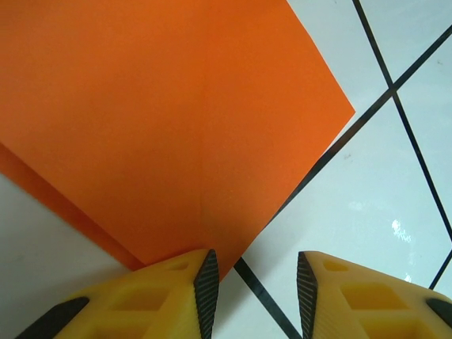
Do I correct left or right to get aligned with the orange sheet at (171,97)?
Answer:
left
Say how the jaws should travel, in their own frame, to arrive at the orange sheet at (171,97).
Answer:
2.4 cm to the left, then 4.7 cm up, then 1.6 cm forward
